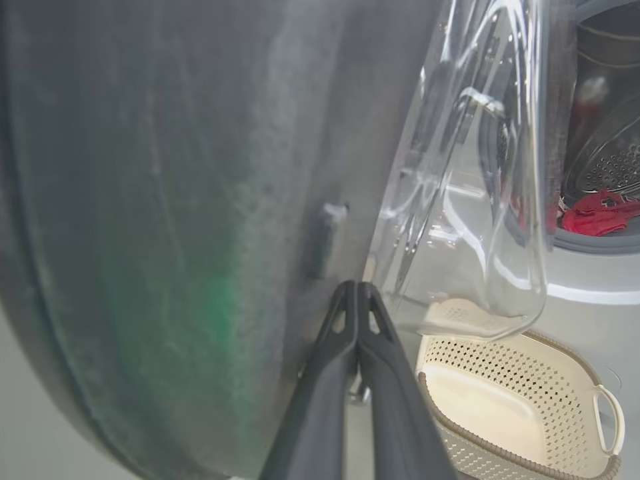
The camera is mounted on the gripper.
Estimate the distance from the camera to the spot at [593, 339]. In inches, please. The photo places the spot at [593, 339] at a depth of 17.0 inches.
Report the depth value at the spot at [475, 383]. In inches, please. The camera depth at the spot at [475, 383] is 20.9 inches.
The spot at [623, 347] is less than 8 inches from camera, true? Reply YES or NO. NO.
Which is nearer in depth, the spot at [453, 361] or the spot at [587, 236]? Comparing the spot at [453, 361] with the spot at [587, 236], the nearer to the camera is the spot at [587, 236].
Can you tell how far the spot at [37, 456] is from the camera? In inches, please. The photo places the spot at [37, 456] at a depth of 14.9 inches.
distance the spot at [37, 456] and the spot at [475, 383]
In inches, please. The distance from the spot at [37, 456] to the spot at [475, 383] is 24.3 inches.
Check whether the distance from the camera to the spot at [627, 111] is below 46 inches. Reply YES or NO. YES.
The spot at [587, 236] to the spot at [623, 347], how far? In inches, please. The vector from the spot at [587, 236] to the spot at [623, 347] has a length of 7.3 inches.
